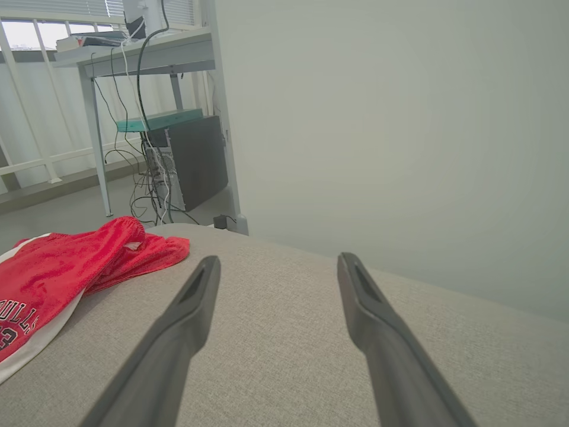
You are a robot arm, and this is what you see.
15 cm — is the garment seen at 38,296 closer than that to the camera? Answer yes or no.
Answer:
no
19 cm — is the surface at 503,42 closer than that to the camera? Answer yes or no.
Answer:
no
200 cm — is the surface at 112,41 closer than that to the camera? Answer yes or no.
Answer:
yes
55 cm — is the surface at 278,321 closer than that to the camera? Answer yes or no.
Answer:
yes
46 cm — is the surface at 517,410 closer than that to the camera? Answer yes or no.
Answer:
yes
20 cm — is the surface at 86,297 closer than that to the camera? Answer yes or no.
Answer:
no
